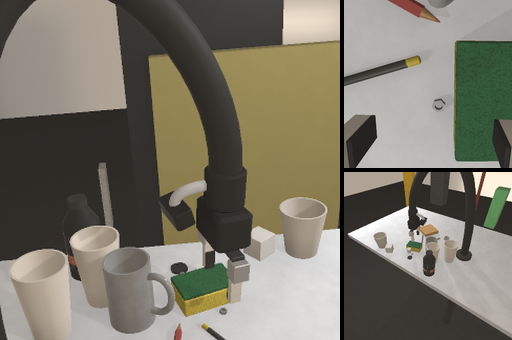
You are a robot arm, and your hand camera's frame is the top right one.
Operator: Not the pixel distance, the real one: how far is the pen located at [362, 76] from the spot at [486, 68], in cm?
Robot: That's roughly 9.7 cm.
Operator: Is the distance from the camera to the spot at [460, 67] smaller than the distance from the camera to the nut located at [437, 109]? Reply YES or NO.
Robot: YES
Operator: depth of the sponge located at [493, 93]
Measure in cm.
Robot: 13.0 cm or so.
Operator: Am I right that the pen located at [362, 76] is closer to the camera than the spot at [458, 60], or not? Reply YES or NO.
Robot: NO
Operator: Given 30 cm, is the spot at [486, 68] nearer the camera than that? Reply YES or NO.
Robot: YES
